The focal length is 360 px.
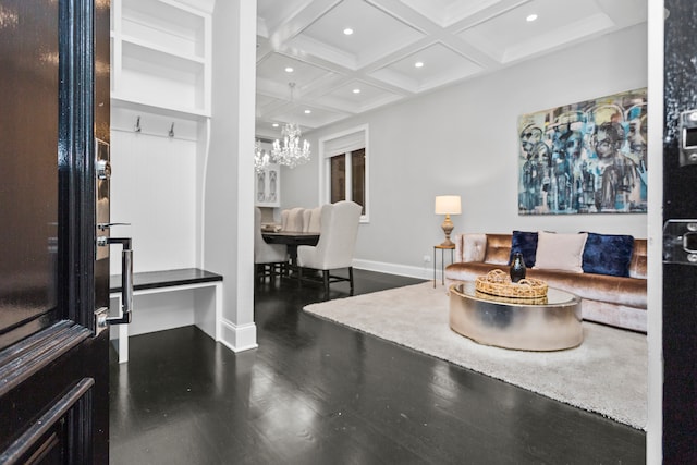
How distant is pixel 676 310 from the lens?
470 millimetres

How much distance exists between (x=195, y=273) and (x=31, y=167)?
100 inches

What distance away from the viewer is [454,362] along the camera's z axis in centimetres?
226

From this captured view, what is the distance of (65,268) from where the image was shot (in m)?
0.46

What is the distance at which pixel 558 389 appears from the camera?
1893mm

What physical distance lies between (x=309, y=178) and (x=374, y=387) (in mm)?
6175

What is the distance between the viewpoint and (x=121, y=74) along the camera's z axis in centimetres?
254

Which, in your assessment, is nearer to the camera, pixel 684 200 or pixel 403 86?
pixel 684 200

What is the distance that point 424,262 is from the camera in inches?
222

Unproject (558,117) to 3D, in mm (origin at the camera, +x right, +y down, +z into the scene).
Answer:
(2412, -1328, 4172)

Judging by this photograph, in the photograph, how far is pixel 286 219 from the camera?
21.5ft

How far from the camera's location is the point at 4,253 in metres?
0.35

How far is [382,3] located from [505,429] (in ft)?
11.6

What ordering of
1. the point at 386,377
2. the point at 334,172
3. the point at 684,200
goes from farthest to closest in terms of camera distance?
the point at 334,172
the point at 386,377
the point at 684,200

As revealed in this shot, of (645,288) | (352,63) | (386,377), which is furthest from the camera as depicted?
(352,63)

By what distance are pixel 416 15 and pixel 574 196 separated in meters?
2.58

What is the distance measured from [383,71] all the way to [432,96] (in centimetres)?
91

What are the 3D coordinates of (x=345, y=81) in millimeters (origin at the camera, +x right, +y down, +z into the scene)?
(-39, -2165, 5188)

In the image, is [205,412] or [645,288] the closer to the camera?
[205,412]

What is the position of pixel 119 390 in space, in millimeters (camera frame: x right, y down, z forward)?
(-1203, 829, 1903)

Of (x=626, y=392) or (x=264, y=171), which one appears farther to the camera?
(x=264, y=171)

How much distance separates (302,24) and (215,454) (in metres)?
3.79

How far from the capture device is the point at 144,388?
1938 millimetres
